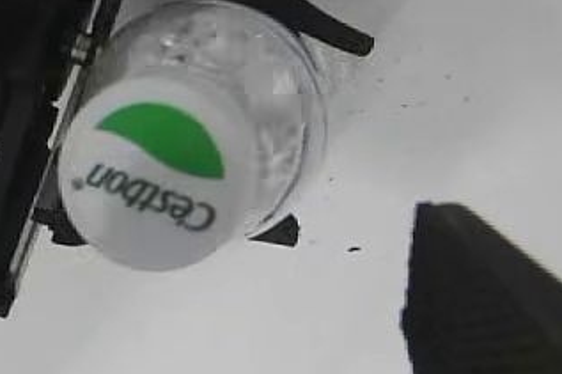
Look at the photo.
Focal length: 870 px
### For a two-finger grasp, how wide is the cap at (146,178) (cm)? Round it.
about 3 cm

